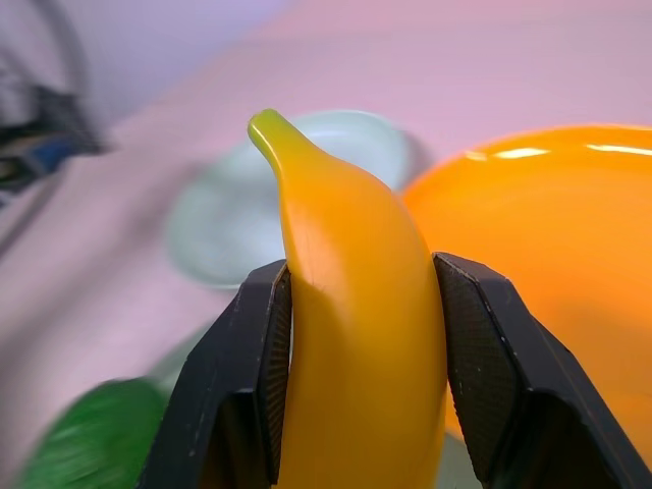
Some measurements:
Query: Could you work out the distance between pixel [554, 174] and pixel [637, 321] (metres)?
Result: 0.100 metres.
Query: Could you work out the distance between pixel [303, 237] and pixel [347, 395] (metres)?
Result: 0.038 metres.
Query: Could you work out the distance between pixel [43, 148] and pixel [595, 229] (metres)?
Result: 0.283 metres.
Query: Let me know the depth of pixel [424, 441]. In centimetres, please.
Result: 8.2 centimetres.
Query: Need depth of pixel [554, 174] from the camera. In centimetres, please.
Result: 23.3 centimetres.
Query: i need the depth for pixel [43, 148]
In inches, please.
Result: 7.9 inches.
